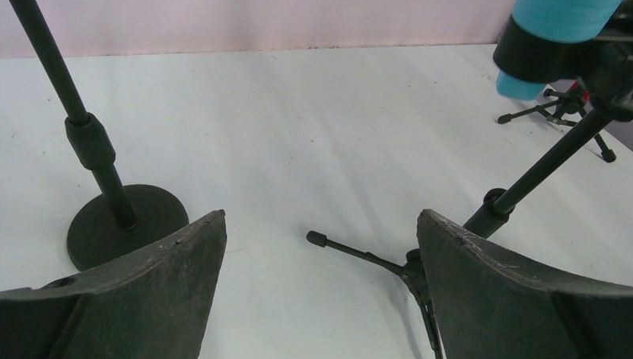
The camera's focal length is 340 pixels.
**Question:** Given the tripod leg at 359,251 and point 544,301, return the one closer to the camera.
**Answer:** point 544,301

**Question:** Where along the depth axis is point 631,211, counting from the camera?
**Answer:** 496 mm

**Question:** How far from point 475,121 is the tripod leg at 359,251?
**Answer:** 359 mm

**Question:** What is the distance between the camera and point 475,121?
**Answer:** 586 mm

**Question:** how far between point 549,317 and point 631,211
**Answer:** 612 mm

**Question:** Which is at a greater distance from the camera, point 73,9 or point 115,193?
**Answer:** point 73,9

